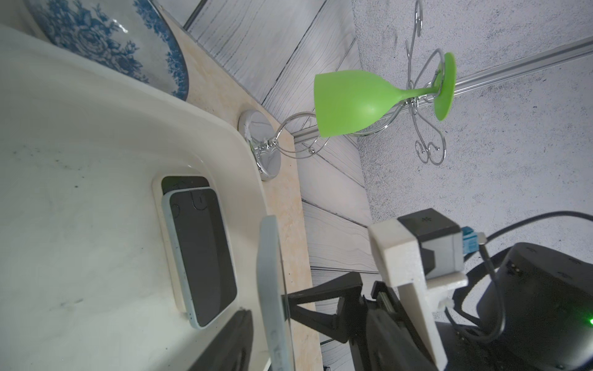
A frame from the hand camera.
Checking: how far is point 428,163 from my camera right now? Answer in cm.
Estimated at 61.7cm.
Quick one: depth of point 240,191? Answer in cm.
Looks like 28.9cm.
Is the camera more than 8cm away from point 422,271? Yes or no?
yes
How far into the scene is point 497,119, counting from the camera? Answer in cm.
I'd estimate 56.9cm.
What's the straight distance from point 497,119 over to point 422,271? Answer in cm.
Best guess: 70.6cm.
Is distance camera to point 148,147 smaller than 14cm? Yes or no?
no
